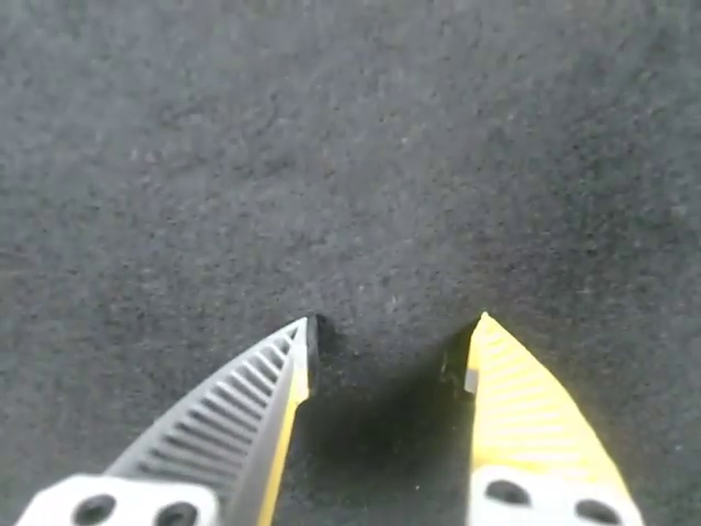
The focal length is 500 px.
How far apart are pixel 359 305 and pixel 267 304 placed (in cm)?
2.2

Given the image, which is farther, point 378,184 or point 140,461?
point 378,184

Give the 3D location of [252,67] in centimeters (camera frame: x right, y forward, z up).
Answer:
(-1.7, 10.0, 3.8)

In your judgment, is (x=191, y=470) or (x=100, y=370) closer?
(x=191, y=470)

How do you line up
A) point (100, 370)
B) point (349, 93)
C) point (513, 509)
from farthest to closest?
point (100, 370) > point (349, 93) > point (513, 509)

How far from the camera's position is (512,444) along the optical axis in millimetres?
83

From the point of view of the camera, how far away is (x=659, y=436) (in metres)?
0.13

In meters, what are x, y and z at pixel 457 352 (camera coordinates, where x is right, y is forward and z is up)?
(0.028, 0.120, -0.023)

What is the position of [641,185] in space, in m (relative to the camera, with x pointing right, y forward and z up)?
(0.065, 0.108, 0.016)

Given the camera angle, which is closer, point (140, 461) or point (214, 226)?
point (140, 461)

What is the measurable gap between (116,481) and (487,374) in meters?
0.07

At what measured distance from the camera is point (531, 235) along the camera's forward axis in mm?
111

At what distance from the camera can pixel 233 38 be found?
0.323 ft

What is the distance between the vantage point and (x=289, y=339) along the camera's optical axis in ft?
0.36

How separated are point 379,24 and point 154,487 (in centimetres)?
9.1

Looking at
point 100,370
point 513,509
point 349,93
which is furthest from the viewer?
point 100,370

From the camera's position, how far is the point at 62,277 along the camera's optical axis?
0.11m

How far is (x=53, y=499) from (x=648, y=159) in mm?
125

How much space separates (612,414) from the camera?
12.6 centimetres

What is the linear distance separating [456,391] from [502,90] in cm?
7.1

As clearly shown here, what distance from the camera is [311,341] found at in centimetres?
11.3

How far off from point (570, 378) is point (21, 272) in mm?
132

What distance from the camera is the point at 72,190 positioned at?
108 mm
